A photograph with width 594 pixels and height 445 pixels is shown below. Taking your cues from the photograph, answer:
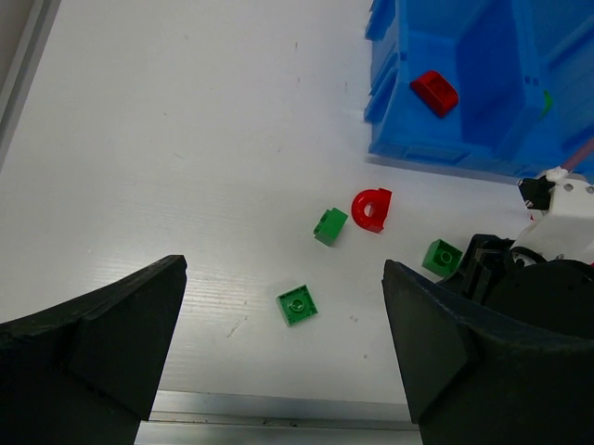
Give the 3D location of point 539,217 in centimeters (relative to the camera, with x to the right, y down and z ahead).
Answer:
(17.9, -0.6, 26.6)

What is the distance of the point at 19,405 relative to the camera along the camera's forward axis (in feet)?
0.208

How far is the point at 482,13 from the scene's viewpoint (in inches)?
18.59

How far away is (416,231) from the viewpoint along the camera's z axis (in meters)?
0.435

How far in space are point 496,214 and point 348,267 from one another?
0.693 feet

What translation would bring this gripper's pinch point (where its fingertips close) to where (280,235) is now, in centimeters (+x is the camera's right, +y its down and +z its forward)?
(-1.2, -0.6, 25.7)

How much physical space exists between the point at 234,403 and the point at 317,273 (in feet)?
0.510

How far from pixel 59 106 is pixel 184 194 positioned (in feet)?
0.575

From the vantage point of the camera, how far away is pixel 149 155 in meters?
0.408

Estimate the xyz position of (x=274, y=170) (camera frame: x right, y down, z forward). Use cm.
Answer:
(-2.7, -6.5, 42.7)

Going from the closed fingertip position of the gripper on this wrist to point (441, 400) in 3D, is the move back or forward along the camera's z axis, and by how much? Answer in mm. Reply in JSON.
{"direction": "back", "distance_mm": 60}

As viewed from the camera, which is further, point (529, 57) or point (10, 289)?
point (529, 57)

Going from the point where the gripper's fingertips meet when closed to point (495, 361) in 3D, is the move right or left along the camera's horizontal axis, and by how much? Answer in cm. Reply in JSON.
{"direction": "right", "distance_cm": 4.2}

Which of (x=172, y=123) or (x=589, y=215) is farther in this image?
(x=172, y=123)

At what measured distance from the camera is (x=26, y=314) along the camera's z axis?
0.344 metres

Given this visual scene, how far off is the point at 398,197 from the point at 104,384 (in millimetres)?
401

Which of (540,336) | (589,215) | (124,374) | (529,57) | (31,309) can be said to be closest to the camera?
(540,336)

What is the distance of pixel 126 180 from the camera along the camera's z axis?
39.5 cm

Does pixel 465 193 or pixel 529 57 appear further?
pixel 465 193

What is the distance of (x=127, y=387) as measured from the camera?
0.101m

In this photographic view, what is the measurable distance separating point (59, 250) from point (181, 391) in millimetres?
187

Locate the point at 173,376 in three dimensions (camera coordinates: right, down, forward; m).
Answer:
(-0.120, 0.146, 0.350)

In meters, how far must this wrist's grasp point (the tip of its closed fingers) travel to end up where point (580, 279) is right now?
0.148

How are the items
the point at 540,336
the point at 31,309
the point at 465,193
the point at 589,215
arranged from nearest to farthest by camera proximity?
the point at 540,336 < the point at 589,215 < the point at 31,309 < the point at 465,193

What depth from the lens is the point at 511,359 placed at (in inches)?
2.38

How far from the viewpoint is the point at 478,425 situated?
0.074 meters

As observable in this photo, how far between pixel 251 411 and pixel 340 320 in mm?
126
